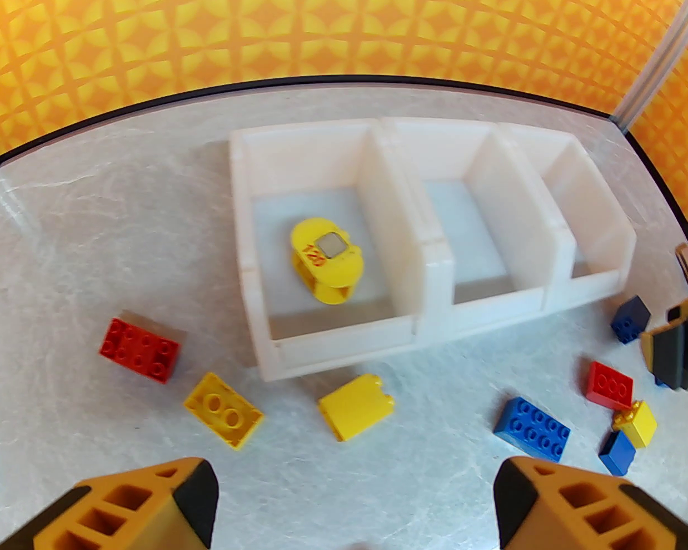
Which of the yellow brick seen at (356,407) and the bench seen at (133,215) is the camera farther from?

The bench

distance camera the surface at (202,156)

~35.1 centimetres

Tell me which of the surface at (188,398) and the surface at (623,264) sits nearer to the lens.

The surface at (188,398)

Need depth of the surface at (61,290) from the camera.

~26.5 centimetres

